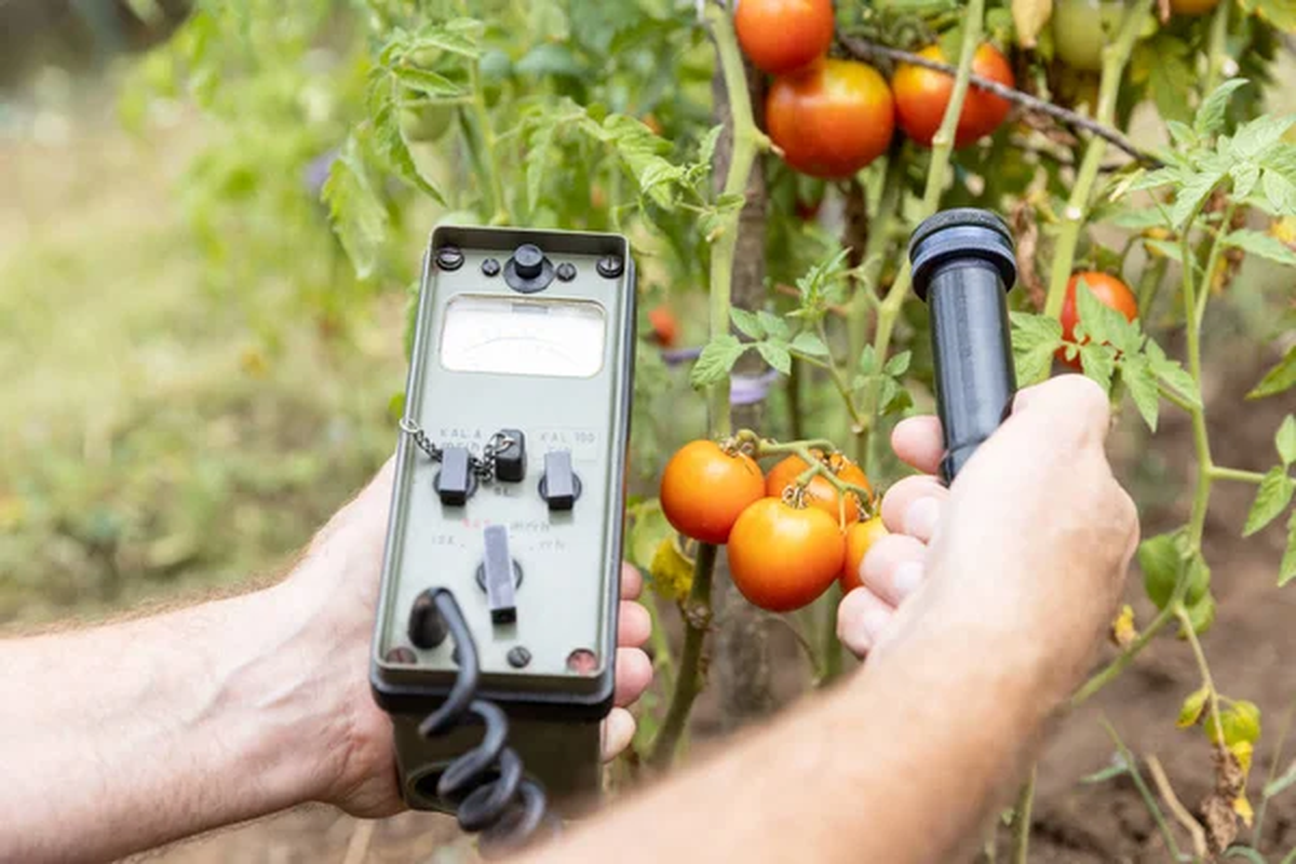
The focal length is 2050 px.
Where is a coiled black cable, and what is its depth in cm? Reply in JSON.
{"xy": [489, 759], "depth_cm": 73.6}
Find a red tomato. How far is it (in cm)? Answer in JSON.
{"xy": [830, 117], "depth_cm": 95.2}
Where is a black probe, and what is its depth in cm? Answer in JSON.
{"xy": [966, 325], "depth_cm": 78.7}
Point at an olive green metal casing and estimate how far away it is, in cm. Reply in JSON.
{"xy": [534, 530], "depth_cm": 80.5}
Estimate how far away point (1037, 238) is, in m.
0.982
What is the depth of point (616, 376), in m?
0.842
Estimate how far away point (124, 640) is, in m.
0.923
